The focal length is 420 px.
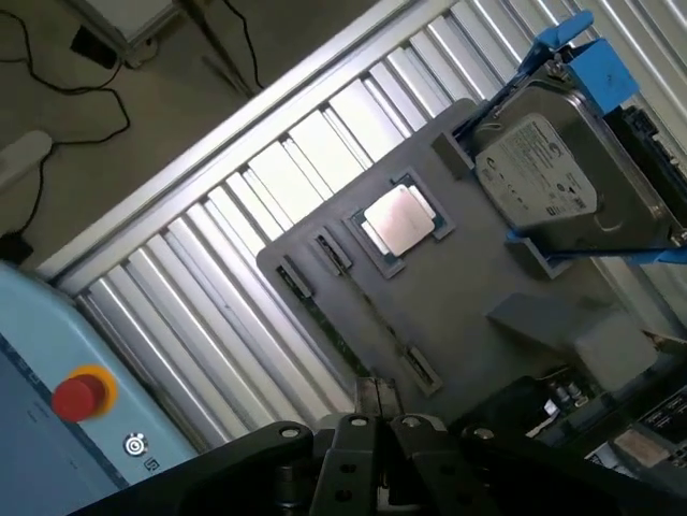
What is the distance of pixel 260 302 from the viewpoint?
1.102 ft

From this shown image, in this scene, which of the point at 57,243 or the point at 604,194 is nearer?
the point at 604,194

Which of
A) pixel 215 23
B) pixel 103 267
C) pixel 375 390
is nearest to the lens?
pixel 375 390

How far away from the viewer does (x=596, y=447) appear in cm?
31.5

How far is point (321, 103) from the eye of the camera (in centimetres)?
33.0

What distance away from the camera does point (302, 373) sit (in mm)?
336

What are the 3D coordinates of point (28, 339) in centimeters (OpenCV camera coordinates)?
(-22.1, 5.3, 29.4)

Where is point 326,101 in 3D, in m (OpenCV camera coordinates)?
(-0.012, -0.127, 0.332)

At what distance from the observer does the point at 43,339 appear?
29.4 centimetres

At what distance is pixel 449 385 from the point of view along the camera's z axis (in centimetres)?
32.3

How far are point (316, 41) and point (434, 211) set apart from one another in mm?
1023

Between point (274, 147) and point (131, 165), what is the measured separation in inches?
41.12

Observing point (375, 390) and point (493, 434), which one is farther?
point (375, 390)

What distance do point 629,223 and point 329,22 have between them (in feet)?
3.807

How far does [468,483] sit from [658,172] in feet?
0.537

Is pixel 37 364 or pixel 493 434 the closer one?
pixel 493 434

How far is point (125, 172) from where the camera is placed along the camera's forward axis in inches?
47.25

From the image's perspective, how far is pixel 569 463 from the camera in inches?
3.44

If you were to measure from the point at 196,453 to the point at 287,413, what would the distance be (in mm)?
72

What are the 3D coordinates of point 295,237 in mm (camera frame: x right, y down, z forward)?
(-36, -20, 324)

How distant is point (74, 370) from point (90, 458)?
66 millimetres

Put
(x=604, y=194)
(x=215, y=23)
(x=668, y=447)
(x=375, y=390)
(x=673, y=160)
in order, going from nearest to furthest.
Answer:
1. (x=375, y=390)
2. (x=673, y=160)
3. (x=604, y=194)
4. (x=668, y=447)
5. (x=215, y=23)

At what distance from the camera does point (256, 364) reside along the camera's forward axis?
0.337m
